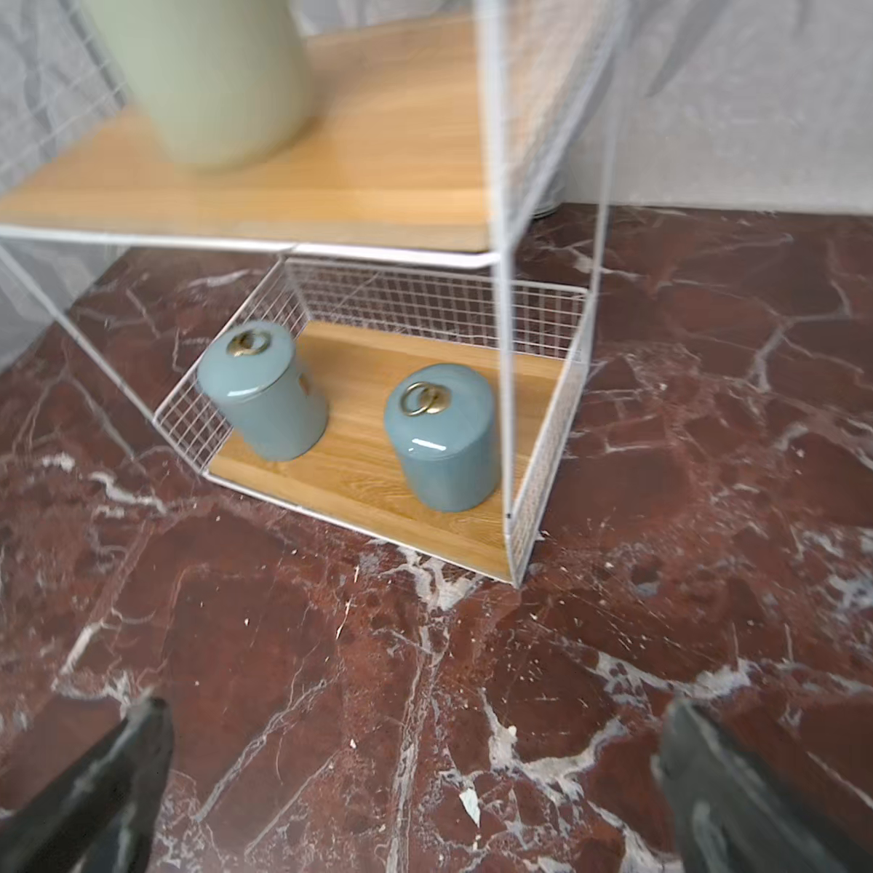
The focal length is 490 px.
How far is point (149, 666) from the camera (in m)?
0.369
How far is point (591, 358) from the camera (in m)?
0.441
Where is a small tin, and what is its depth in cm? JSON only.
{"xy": [252, 377], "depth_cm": 37.2}
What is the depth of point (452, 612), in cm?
34.4
